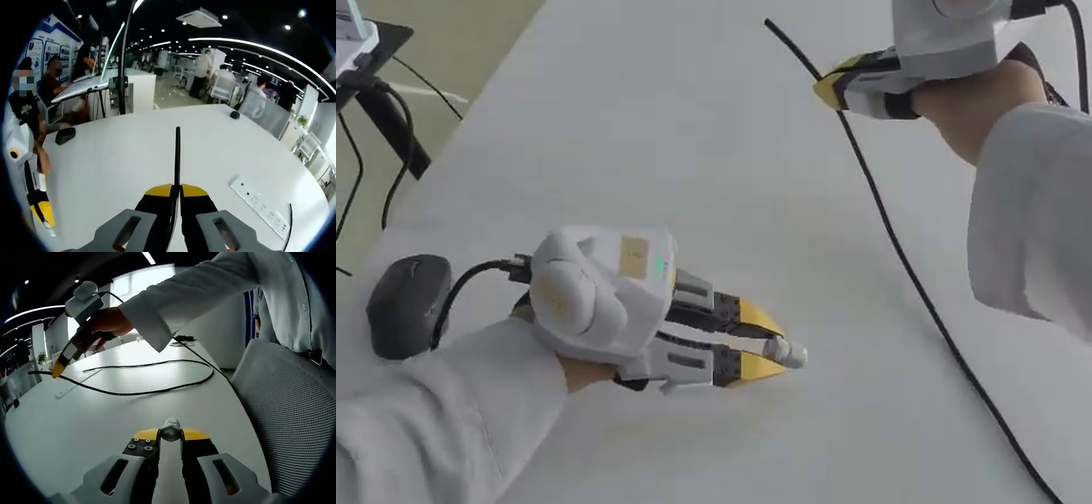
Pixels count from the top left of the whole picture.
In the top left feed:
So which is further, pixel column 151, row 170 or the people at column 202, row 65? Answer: The people at column 202, row 65.
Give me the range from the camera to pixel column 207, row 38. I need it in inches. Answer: 124.4 in.
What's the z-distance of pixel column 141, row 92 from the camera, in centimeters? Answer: 170.1 cm.
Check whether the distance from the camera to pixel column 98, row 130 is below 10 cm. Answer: No.
